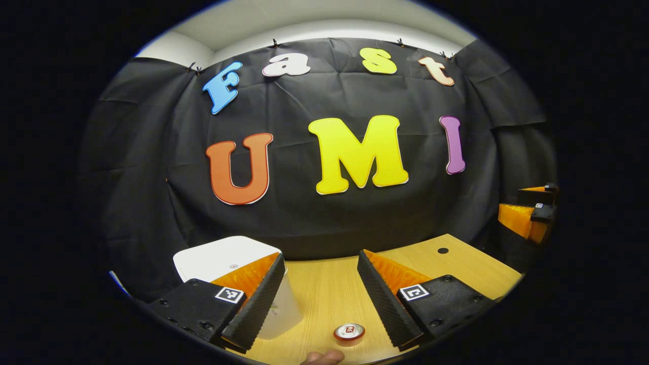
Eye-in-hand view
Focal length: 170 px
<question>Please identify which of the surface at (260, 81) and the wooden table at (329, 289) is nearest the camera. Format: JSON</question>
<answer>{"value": "wooden table at (329, 289)"}</answer>
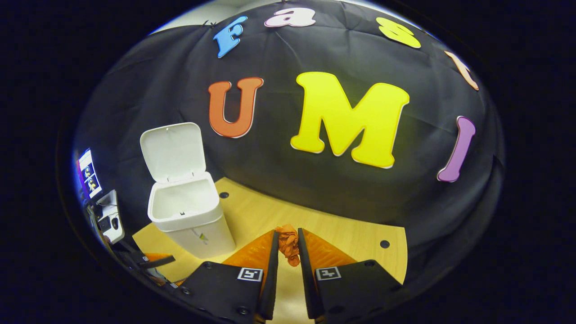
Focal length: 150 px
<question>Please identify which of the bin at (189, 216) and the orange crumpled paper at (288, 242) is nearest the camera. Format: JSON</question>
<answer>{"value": "orange crumpled paper"}</answer>
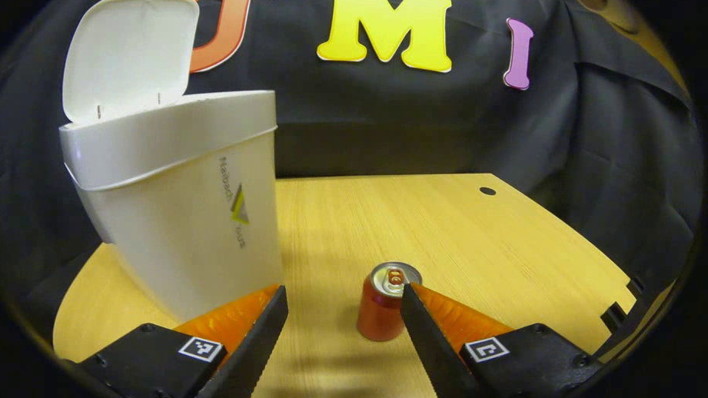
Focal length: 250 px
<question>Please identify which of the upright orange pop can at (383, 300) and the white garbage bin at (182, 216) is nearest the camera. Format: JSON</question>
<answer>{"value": "white garbage bin"}</answer>
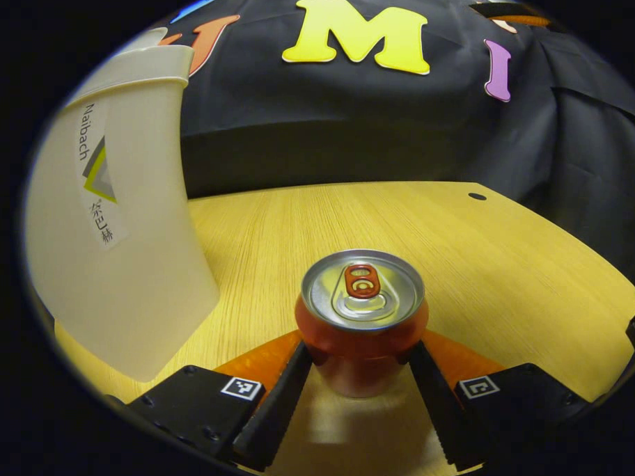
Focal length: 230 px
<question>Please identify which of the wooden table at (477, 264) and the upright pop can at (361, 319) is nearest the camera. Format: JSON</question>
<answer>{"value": "upright pop can"}</answer>
